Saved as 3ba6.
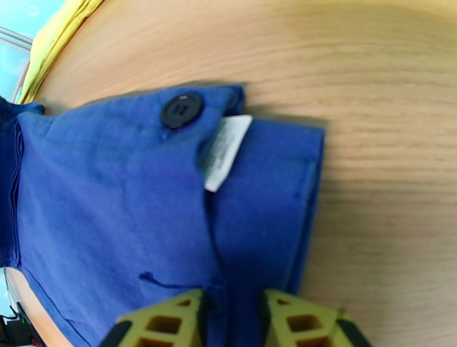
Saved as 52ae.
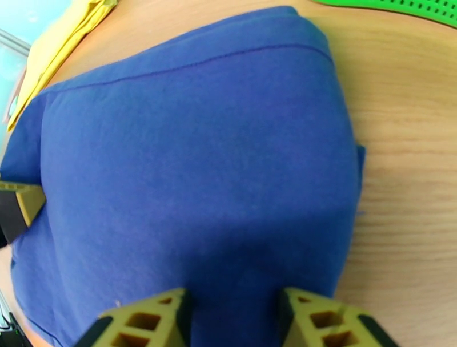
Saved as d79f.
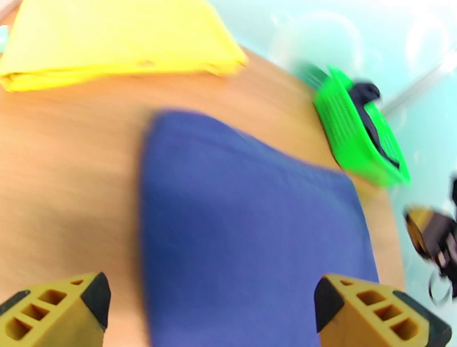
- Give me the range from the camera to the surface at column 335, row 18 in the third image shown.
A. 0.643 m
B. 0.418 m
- B. 0.418 m
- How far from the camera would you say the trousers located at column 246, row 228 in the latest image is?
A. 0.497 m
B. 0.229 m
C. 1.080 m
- B. 0.229 m
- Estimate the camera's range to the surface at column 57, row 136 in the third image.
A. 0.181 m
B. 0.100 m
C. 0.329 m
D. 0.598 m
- A. 0.181 m
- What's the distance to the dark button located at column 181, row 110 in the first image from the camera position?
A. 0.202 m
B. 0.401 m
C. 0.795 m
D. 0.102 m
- D. 0.102 m
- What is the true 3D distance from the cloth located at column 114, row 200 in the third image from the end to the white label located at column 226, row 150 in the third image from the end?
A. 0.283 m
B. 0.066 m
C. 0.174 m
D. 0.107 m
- B. 0.066 m
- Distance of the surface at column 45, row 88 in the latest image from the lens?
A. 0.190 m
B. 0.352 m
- A. 0.190 m
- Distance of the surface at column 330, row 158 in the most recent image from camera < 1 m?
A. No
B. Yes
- B. Yes
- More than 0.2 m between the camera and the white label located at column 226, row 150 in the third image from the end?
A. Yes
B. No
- B. No
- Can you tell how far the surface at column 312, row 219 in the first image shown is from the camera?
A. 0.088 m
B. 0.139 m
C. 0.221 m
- A. 0.088 m
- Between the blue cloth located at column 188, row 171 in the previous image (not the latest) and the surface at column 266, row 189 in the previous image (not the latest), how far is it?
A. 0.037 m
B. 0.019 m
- A. 0.037 m
